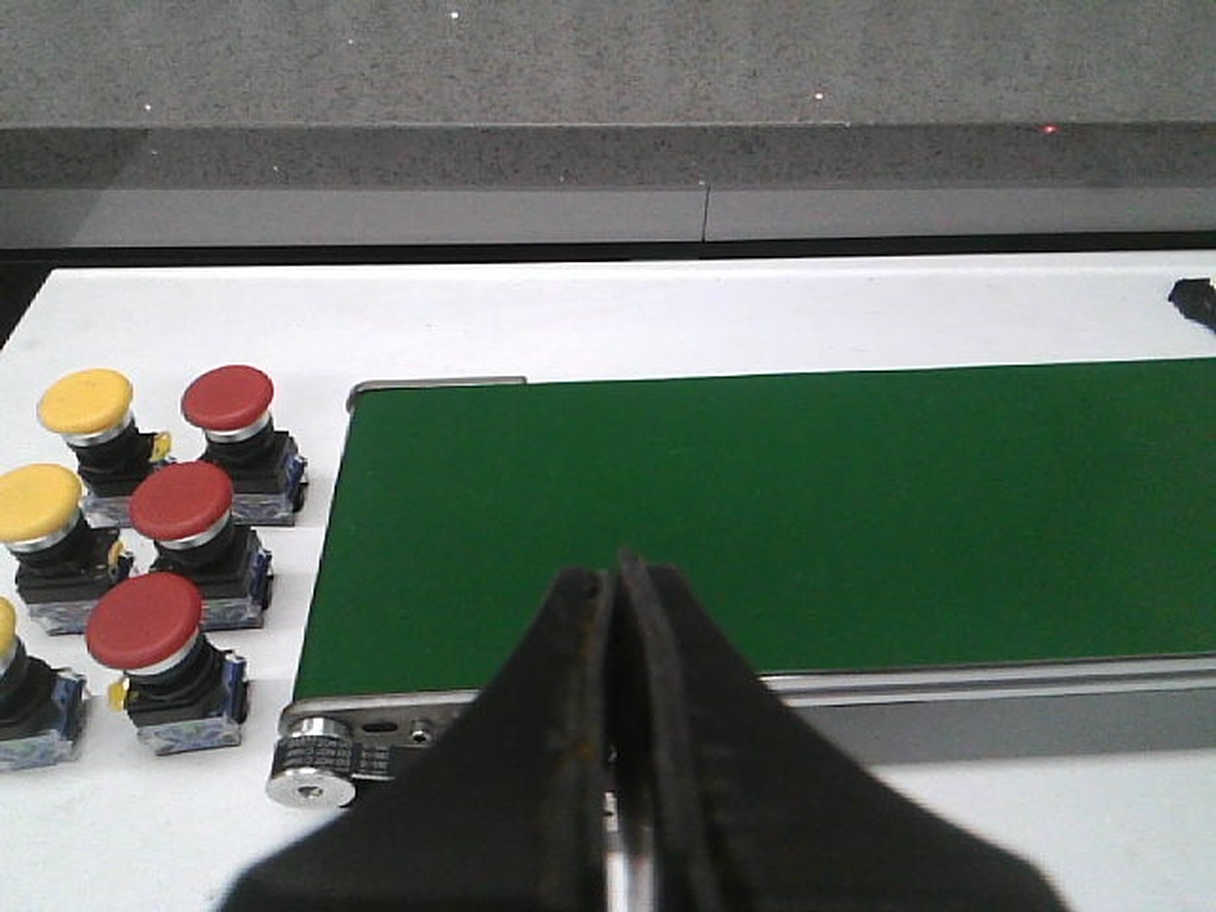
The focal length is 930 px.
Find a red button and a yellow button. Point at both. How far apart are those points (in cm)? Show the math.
Red button: pixel (230, 398), depth ~ 40.5 cm
Yellow button: pixel (90, 399), depth ~ 40.4 cm
Difference across the image ~ 6.0 cm
Depth difference = 40.5 - 40.4 = 0.1 cm
Straight-line distance = sqrt(difference across the image**2 + depth difference**2) = sqrt(6.0**2 + 0.1**2) = 6.0 cm
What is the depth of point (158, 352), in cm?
53.8
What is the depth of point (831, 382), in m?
0.42
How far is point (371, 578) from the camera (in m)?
0.35
